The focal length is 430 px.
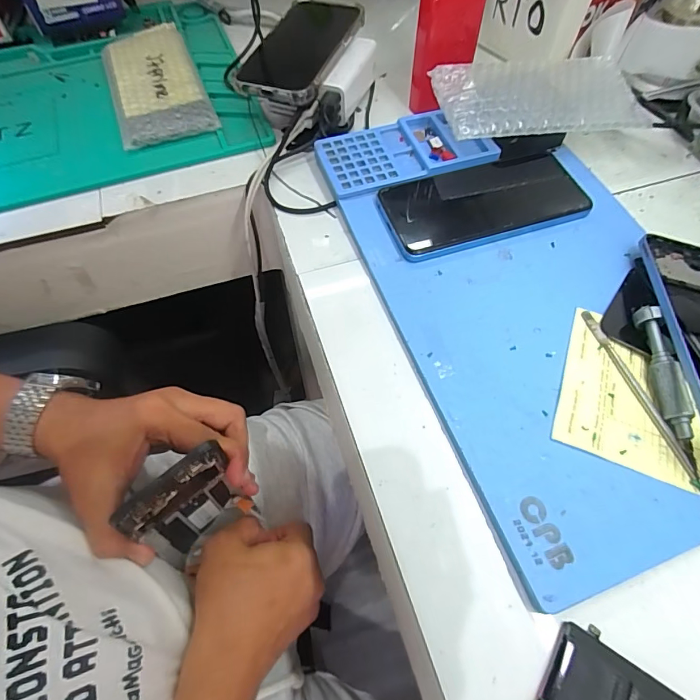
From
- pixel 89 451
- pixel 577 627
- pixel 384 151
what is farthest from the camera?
pixel 384 151

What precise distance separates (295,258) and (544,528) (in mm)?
248

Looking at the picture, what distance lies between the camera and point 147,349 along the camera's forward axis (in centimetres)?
60.5

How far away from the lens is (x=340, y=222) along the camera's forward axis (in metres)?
0.355

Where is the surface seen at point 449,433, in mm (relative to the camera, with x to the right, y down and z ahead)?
(61, 51, 261)

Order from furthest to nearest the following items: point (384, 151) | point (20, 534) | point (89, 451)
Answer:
point (384, 151), point (89, 451), point (20, 534)

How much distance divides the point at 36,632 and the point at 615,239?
0.456 m

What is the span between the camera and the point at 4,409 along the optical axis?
0.307 meters

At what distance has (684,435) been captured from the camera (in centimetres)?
25.2

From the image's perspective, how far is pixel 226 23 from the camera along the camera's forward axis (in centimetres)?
51.8

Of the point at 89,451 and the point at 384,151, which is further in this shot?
the point at 384,151

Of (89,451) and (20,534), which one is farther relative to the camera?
(89,451)

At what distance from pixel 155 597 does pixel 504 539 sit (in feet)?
0.760

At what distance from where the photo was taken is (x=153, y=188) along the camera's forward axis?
1.234 feet

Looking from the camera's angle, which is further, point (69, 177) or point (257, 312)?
point (257, 312)

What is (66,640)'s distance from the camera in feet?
0.735

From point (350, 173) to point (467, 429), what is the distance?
0.768 ft

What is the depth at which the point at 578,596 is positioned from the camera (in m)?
0.217

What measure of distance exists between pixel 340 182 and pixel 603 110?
0.235 metres

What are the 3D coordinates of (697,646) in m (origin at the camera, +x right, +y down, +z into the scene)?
(0.175, 0.149, 0.215)

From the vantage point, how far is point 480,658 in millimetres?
211

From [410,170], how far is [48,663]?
15.85 inches

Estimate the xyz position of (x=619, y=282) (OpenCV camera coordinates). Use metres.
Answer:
(0.202, -0.050, 0.320)
